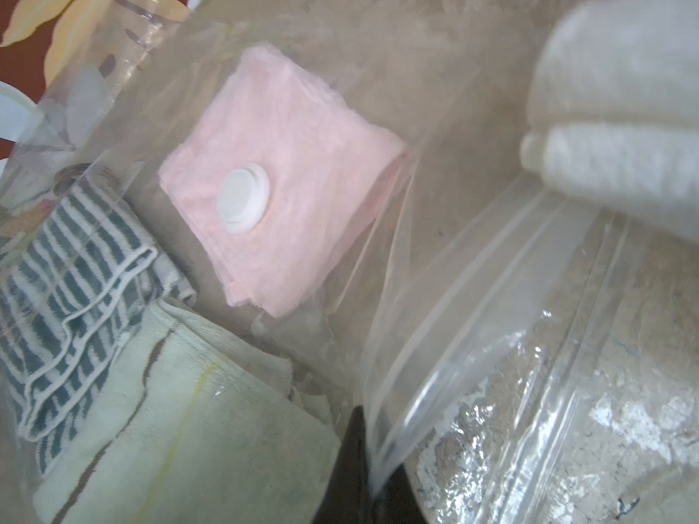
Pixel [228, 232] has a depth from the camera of 233 millimetres.
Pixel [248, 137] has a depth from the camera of 247 millimetres.
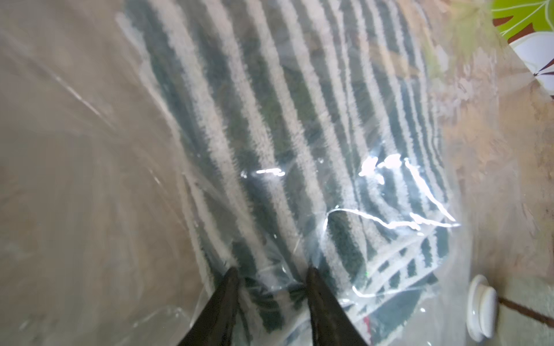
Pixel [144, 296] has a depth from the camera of 88 millimetres.
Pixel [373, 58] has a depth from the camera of 101 millimetres.
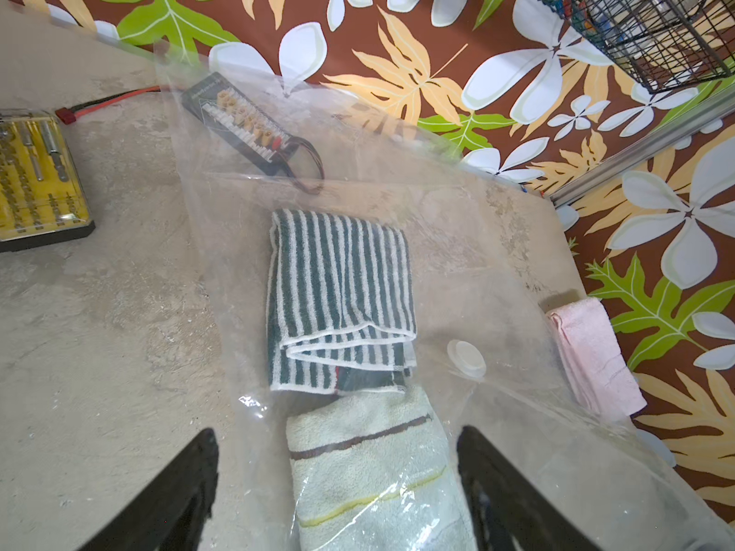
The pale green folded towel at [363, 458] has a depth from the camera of 300 millimetres.
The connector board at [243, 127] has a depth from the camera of 388 millimetres.
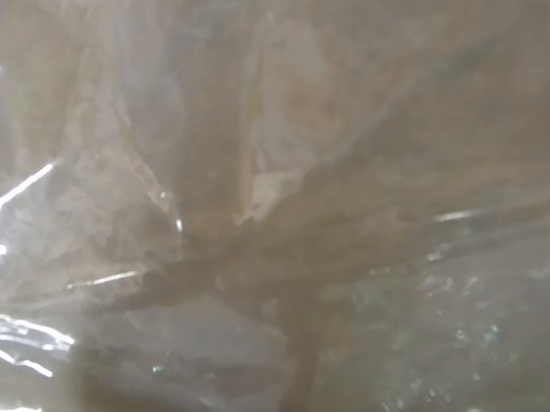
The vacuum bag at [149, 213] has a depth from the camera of 97 millimetres.
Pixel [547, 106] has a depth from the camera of 100 millimetres.
